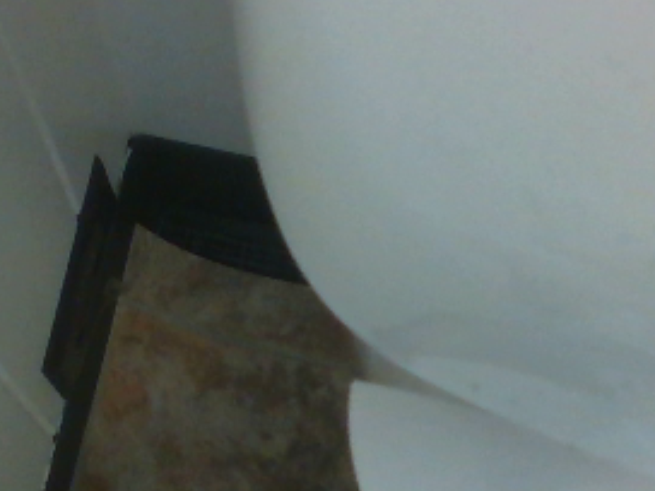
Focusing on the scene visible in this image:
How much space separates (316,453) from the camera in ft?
3.065

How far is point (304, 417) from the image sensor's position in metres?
0.941

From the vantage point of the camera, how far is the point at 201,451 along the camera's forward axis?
36.68 inches

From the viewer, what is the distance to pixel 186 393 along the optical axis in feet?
3.097

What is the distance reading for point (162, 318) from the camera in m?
0.961

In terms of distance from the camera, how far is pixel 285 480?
92.7cm

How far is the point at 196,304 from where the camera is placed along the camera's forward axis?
37.99 inches
